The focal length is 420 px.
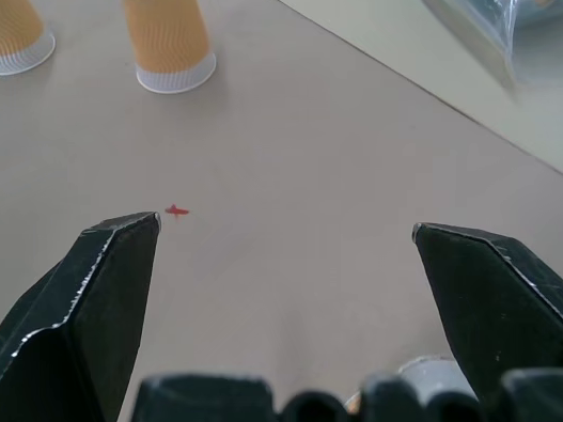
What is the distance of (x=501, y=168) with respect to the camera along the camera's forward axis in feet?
1.04

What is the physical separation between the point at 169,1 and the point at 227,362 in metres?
0.26

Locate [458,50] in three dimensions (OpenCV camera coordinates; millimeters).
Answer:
(163, -148, 395)

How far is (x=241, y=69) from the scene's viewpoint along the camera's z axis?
0.39m

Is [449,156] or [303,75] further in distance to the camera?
[303,75]

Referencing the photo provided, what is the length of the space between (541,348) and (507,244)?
1.9cm

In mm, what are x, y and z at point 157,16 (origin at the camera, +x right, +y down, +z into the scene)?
(-93, -146, 307)

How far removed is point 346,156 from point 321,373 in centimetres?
16.1

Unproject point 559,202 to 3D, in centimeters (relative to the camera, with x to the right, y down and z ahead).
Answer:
(19.1, -0.6, 29.9)

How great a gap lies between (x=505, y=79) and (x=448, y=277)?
34.8 centimetres

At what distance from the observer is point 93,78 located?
0.38 metres

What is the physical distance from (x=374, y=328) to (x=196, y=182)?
0.522 ft

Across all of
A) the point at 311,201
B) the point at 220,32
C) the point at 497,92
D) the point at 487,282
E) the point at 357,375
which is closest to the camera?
the point at 487,282

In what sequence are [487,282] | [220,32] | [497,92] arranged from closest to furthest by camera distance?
[487,282] < [497,92] < [220,32]

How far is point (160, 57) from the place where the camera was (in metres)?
0.33

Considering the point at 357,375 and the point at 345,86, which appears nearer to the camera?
the point at 357,375

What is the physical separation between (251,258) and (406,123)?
17.2 centimetres

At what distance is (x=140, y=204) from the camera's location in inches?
11.66

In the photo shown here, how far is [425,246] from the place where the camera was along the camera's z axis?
97 mm

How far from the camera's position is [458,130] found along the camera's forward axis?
339mm

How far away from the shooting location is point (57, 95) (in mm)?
368

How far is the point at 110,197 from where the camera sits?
0.984ft

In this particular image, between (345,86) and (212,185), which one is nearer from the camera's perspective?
(212,185)
